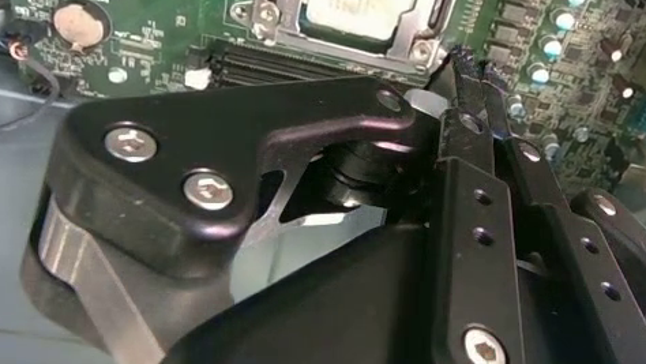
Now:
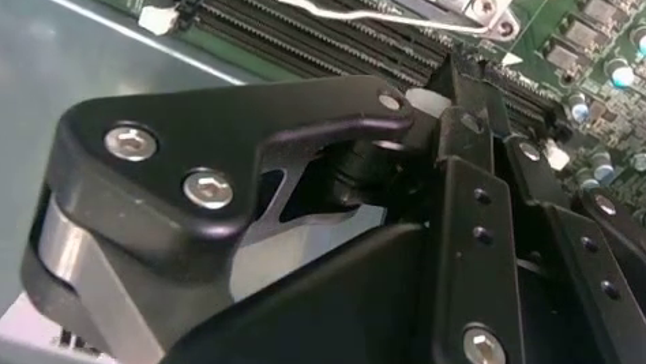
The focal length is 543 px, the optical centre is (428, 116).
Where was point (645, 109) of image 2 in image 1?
[570, 94]
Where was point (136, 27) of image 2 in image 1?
hidden
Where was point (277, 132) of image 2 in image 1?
on the gripper
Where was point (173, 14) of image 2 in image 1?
hidden
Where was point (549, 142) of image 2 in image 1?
hidden
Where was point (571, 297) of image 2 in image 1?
on the gripper
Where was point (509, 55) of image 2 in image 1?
hidden
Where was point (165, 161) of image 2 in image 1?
on the gripper
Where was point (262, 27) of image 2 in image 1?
hidden
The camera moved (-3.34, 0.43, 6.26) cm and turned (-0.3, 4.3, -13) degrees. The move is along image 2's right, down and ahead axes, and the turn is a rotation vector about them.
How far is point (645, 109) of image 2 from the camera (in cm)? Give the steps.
Same point in image 1: (570, 94)
Lens distortion: small
Without the rotation = (570, 94) rotated by (0.3, -4.3, 13) degrees = (529, 119)
Shift in x = 529 − 645 = -116 px
Pixels from centre = 529 − 428 = 101 px
Depth = (focal length × move right − pixels from centre × move ahead) / shift = (543 × (-3.34) − 101 × 6.26) / (-116) = (-1813.62 − 632.26) / (-116) = -2445.88 / (-116) = 21.1 cm
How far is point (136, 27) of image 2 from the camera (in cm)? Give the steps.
Same point in image 1: hidden, so can't triangulate
Depth ≈ 19.1 cm
